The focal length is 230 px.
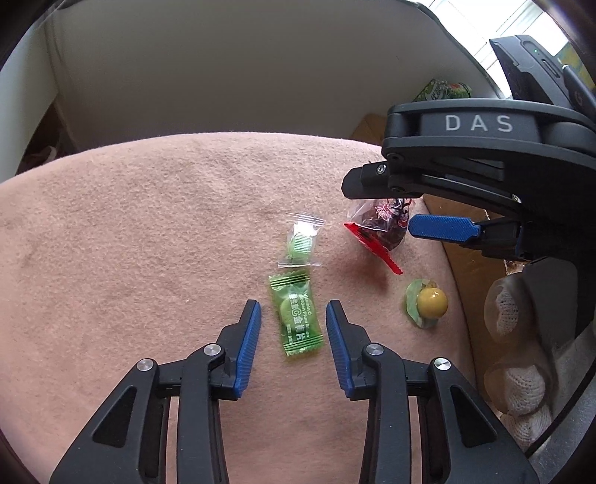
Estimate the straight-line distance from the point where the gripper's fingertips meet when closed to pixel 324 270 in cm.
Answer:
3.3

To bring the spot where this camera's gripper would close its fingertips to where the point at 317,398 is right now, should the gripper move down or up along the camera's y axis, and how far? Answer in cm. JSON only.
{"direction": "down", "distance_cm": 5.8}

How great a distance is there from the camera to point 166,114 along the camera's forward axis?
493mm

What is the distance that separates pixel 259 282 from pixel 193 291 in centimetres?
3.9

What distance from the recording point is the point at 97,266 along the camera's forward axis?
10.0 cm

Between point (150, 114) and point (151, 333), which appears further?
point (150, 114)

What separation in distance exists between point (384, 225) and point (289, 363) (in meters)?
0.105

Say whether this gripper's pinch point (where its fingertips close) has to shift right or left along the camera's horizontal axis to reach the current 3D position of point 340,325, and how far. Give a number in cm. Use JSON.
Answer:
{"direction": "right", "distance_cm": 2.1}

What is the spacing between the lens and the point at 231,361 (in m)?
0.074

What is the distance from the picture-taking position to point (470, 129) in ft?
0.156

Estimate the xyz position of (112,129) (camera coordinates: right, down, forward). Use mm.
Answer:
(-532, -348, 447)

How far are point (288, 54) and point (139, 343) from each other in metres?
0.628

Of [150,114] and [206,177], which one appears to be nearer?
[206,177]

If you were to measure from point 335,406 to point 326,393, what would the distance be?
0.041ft

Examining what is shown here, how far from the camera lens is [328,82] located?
53.3cm

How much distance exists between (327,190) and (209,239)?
3.68 inches

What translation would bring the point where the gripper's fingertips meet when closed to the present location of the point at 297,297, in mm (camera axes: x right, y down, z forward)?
(3, -6, 1)

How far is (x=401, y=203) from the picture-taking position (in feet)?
0.467

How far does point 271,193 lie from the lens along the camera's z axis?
152 millimetres

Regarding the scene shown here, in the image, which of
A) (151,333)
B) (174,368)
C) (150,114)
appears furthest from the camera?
(150,114)

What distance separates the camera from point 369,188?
11.3 centimetres

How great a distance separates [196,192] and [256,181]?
42mm

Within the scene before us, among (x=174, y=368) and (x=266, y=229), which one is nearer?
(x=174, y=368)

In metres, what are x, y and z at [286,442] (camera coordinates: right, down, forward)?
(-0.004, 0.119, 0.102)

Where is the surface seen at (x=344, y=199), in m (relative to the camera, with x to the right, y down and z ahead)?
(0.039, -0.037, 0.171)

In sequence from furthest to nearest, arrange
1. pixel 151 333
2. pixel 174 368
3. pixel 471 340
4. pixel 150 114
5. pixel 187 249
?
pixel 150 114 > pixel 471 340 > pixel 187 249 > pixel 151 333 > pixel 174 368

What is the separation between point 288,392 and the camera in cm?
11.5
